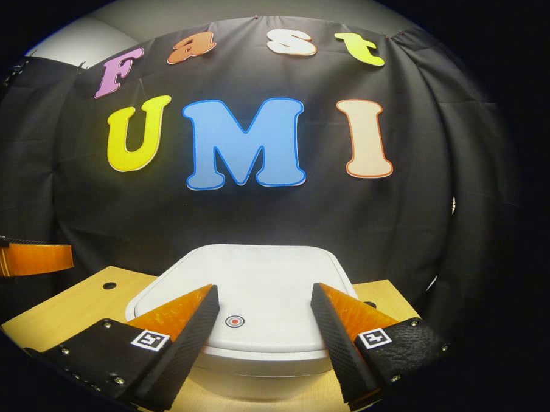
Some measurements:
What's the distance between the spot at (133,97) and the spot at (134,183)?
A. 377 millimeters B. 192 millimeters
A. 377 millimeters
How far apart, point to point, are the spot at (359,146) and the spot at (424,284)?
A. 219 millimeters B. 388 millimeters C. 123 millimeters D. 688 millimeters
D. 688 millimeters
Along the viewing direction, how far away is the spot at (171,157)?
A. 486 millimeters B. 928 millimeters
A. 486 millimeters
